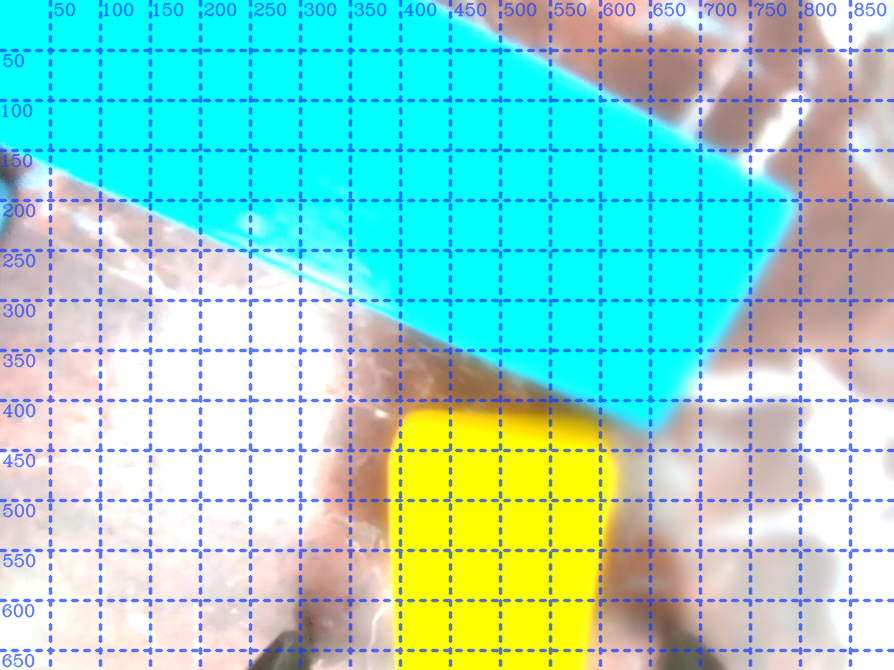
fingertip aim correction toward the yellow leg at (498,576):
0.2cm right / 3.1cm up
